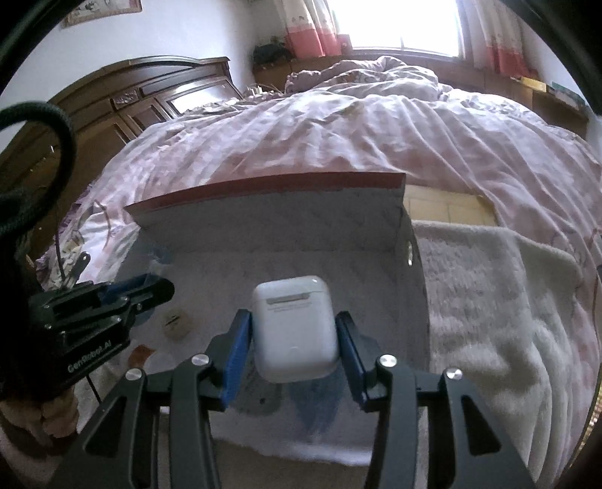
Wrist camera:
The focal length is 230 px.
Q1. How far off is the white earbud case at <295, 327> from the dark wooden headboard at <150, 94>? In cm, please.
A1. Straight line: 146.0 cm.

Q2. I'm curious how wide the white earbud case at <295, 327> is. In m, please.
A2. 0.041 m or so.

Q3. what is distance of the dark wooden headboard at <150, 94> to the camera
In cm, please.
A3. Close to 87.1 cm.

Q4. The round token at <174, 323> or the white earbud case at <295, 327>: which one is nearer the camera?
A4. The white earbud case is closest.

